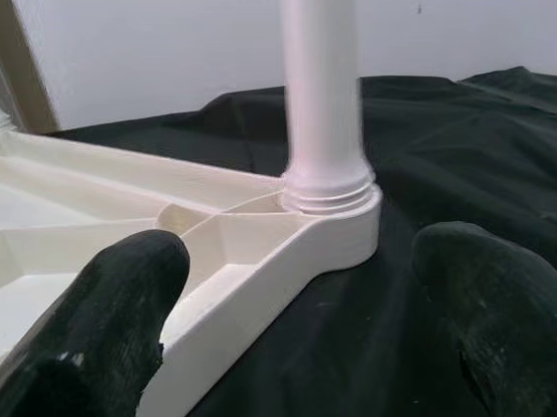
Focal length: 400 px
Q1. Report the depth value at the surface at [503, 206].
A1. Approx. 242 millimetres

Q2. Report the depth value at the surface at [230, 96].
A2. Approx. 513 millimetres

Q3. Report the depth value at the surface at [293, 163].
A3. Approx. 190 millimetres

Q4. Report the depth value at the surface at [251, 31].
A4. Approx. 492 millimetres

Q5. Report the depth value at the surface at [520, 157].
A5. Approx. 309 millimetres

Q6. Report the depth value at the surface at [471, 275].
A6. Approx. 78 millimetres

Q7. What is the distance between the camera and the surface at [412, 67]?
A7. Approx. 527 millimetres

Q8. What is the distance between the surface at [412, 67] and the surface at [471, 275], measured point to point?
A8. Approx. 509 millimetres

